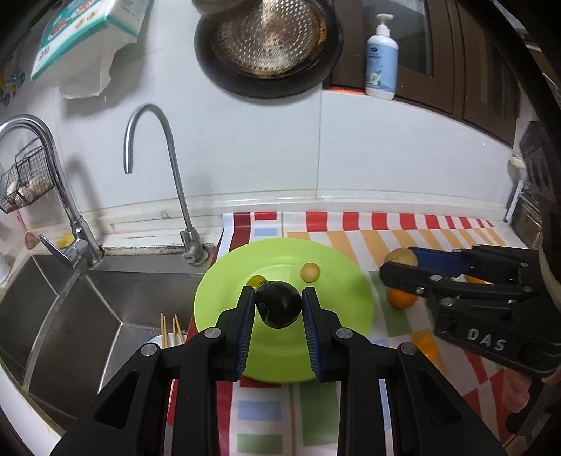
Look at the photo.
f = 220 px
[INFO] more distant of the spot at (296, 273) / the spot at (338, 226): the spot at (338, 226)
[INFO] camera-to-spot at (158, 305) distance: 37.8 cm
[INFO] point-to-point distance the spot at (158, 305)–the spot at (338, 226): 39.5 cm
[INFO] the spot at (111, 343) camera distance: 37.6 cm
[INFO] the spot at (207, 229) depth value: 40.9 cm
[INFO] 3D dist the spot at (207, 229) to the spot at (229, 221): 5.2 cm
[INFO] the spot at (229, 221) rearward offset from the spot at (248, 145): 5.6 cm
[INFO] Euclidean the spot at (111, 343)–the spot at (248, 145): 56.7 cm
